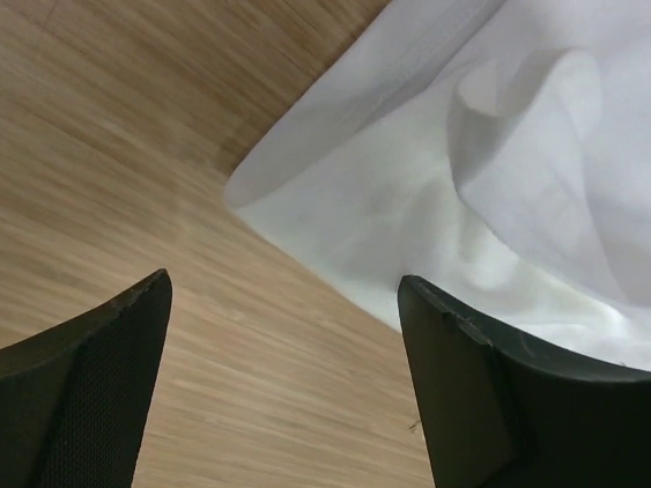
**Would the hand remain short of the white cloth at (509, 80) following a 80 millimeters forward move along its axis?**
No.

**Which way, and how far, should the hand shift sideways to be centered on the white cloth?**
Right by 70 millimeters.

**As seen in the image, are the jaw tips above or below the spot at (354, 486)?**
Above.

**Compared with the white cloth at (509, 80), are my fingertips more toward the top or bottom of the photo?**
Bottom.

